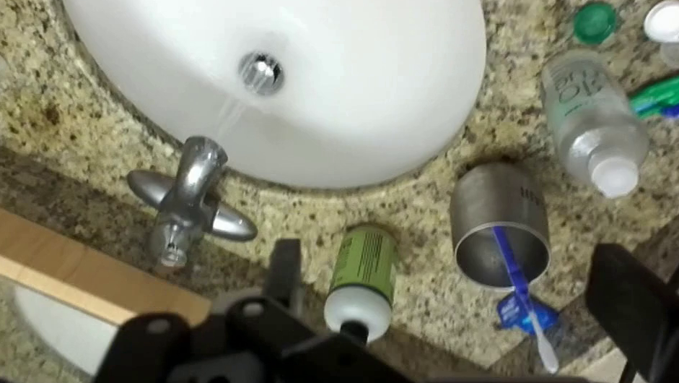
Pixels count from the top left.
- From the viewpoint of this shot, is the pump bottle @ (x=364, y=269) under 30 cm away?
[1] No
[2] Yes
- 1
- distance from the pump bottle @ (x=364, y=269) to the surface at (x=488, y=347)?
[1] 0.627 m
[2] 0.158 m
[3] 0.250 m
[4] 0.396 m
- 3
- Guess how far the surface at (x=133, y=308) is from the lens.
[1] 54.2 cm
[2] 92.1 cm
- 1
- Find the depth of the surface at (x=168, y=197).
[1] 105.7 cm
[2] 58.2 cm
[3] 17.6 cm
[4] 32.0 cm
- 2
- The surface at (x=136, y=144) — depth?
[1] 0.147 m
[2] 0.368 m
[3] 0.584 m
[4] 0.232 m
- 3
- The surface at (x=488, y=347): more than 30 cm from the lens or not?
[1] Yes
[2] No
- 1
